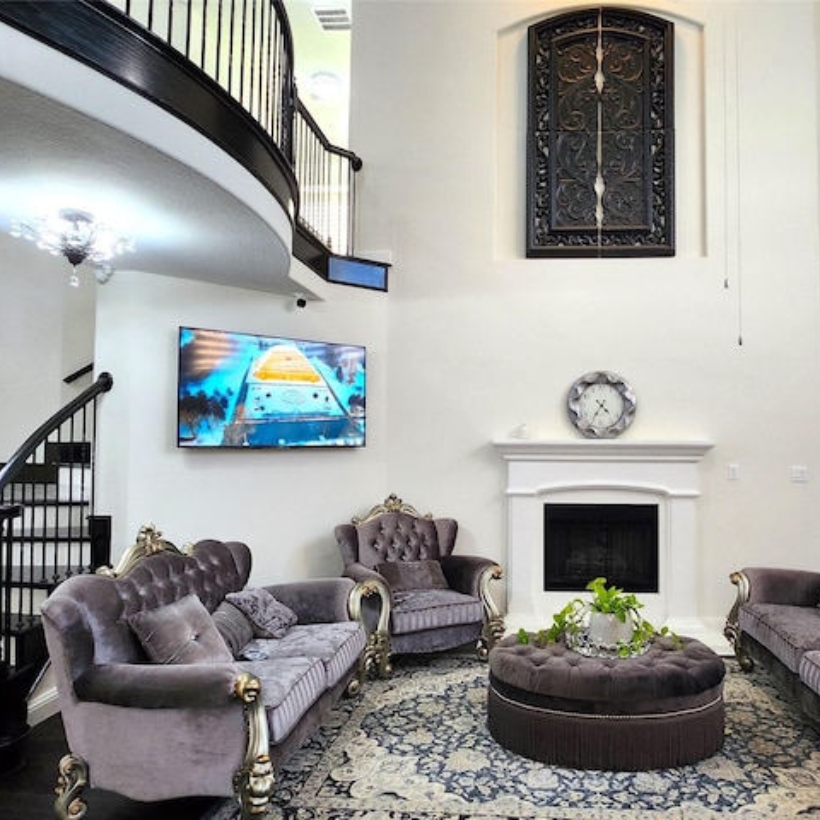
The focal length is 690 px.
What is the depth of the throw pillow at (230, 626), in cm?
358.6
